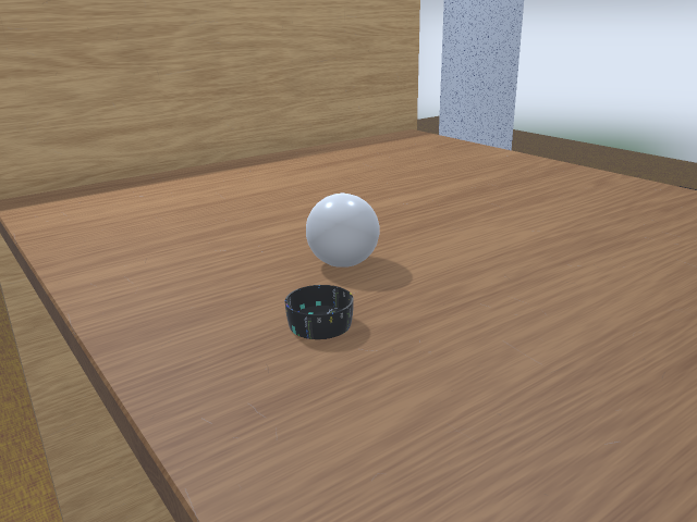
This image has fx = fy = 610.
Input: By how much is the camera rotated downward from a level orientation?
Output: approx. 23°
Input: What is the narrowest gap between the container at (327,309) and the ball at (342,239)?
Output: approx. 0.06 meters
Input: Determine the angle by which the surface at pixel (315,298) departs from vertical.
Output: approx. 6°
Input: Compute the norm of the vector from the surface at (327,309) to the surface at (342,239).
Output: approx. 0.07 meters
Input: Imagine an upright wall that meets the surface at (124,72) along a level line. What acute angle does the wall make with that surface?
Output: approx. 0°
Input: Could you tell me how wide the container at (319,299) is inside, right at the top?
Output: approx. 0.05 meters
